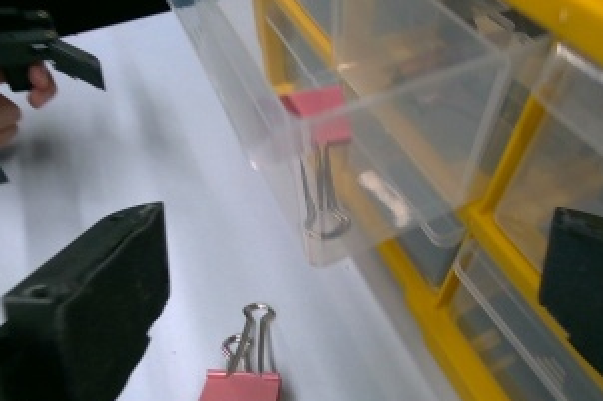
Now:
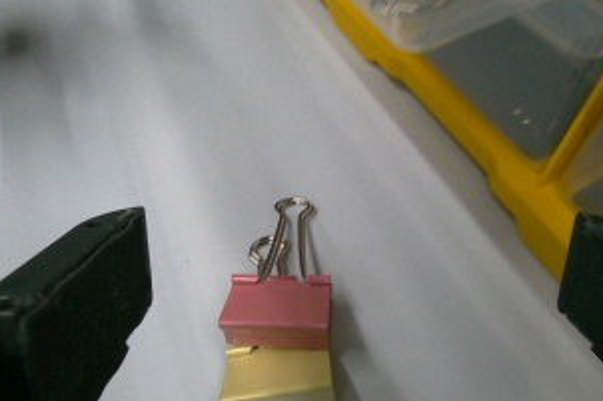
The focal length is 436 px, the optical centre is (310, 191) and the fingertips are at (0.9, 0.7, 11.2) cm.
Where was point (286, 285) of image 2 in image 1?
[246, 380]
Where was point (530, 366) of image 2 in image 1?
out of view
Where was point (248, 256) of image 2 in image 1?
[220, 352]
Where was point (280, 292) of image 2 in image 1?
[242, 386]
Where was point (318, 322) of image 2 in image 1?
out of view
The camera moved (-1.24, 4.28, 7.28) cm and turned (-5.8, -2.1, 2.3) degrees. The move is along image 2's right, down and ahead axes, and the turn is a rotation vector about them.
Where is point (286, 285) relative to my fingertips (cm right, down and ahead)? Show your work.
In image 1: (246, 380)
Lens distortion: small
Corrected for the turn = (246, 380) rotated by (5.8, 2.1, -2.3) degrees = (271, 331)
Shift in y = 331 − 285 = 46 px
Pixels from centre = 331 − 191 = 140 px
Depth = (focal length × move down − pixels from centre × move ahead) ÷ shift = (436 × 4.28 − 140 × 7.28) ÷ 46 = (1866.08 − 1019.2) ÷ 46 = 846.88 ÷ 46 = 18.4 cm
Right of the camera = (x − centre x) × depth ÷ focal length = (286 − 310) × 18.4 ÷ 436 = -1.0 cm
Down from the camera = (y − centre y) × depth ÷ focal length = (285 − 191) × 18.4 ÷ 436 = 4.0 cm
From the fingertips = (right, down, depth) − fingertips = (-1.0, 4.0, 18.4) − (0.9, 0.7, 11.2) = (-1.9, 3.3, 7.2) cm
Is that point where the fingertips would close? no
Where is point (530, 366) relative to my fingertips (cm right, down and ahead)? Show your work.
In image 1: out of view, so can't triangulate
Depth ≈ 17.0 cm
Right of the camera = (x − centre x) × depth ÷ focal length = (530 − 310) × 17.0 ÷ 436 = 8.6 cm
Down from the camera = (y − centre y) × depth ÷ focal length = (366 − 191) × 17.0 ÷ 436 = 6.8 cm
From the fingertips = (right, down, depth) − fingertips = (8.6, 6.8, 17.0) − (0.9, 0.7, 11.2) = (7.7, 6.1, 5.8) cm
Is that point where the fingertips would close? no
